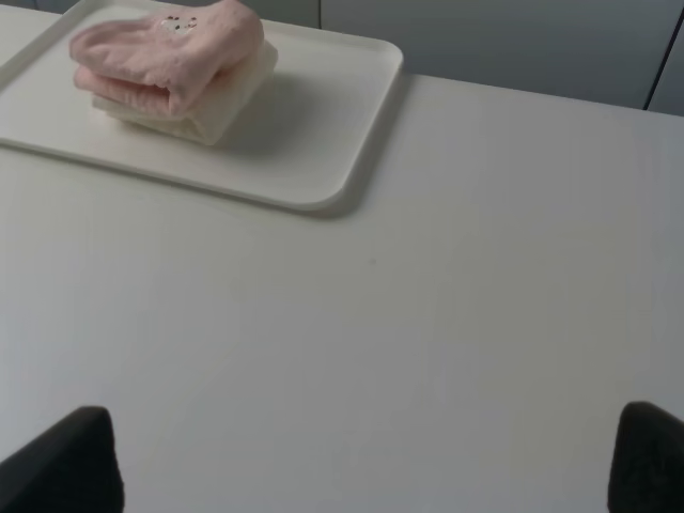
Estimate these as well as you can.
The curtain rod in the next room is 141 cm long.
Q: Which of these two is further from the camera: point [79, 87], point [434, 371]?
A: Point [79, 87]
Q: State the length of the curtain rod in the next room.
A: The curtain rod in the next room is 141 cm long.
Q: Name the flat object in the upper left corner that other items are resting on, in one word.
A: Tray
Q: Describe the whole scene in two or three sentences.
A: A white tray sits on a white tabletop at the upper left, holding a folded pink cloth on top of a folded cream one. The rest of the table is mostly empty, with grey panels behind it. Two dark gripper fingers show at the bottom corners.
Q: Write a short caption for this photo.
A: Folded cloths on a white tray
